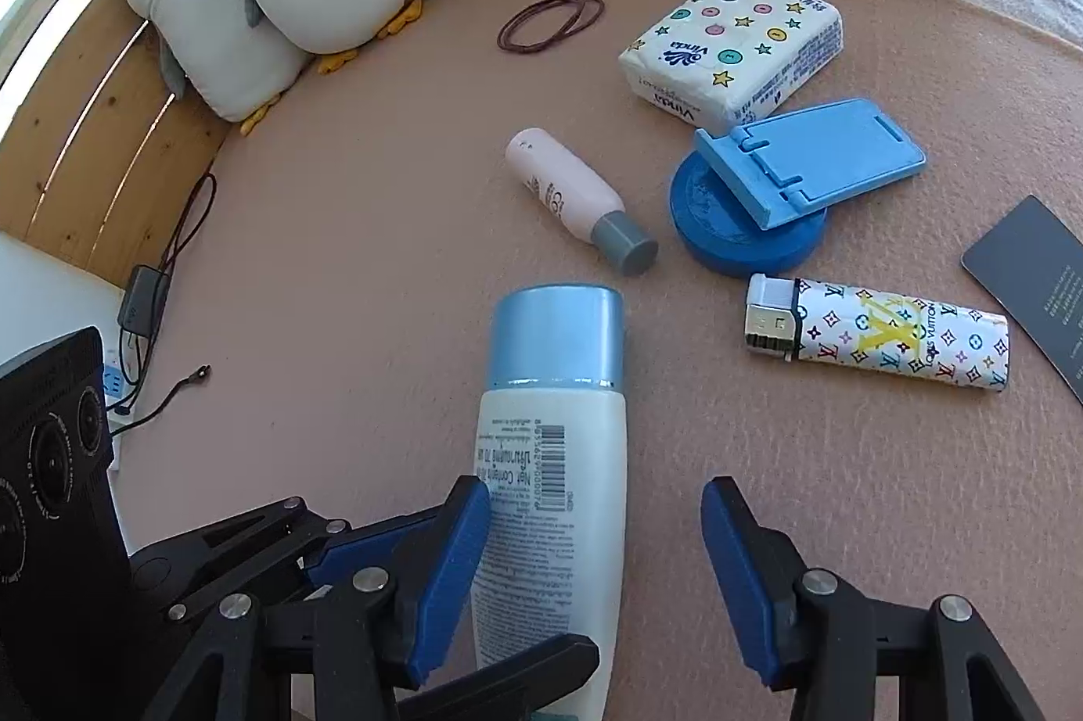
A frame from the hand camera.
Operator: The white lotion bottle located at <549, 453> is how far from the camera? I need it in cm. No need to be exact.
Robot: 12
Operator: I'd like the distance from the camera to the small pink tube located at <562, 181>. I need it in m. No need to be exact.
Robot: 0.15
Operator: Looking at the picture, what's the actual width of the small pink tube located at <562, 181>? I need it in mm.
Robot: 19
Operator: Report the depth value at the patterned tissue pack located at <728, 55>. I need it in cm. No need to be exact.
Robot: 13
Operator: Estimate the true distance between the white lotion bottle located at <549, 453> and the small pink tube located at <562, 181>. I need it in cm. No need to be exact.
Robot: 9
